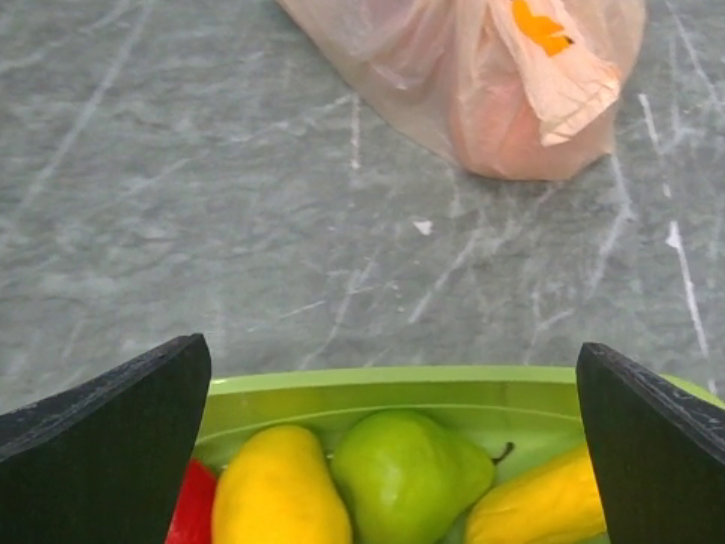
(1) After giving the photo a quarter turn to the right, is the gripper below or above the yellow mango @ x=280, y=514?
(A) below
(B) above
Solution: (A)
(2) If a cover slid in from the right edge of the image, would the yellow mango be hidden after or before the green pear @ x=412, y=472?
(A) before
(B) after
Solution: (B)
